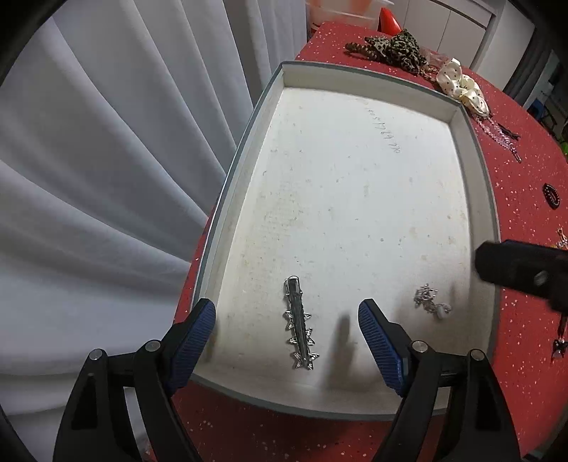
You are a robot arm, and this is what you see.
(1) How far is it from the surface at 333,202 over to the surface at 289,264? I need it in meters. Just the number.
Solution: 0.056
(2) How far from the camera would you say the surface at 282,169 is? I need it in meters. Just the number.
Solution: 0.171
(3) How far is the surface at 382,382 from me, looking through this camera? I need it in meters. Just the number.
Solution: 0.122
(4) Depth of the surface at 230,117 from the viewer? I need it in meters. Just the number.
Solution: 0.416
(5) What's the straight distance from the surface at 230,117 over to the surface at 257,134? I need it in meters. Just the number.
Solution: 0.328
